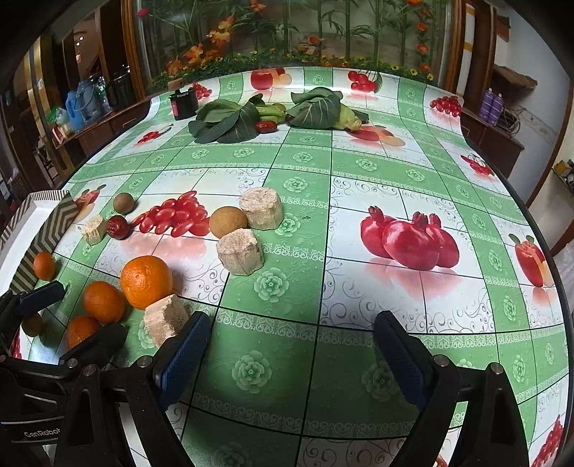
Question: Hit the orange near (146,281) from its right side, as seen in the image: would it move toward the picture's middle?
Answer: no

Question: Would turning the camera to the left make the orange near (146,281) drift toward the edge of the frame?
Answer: no

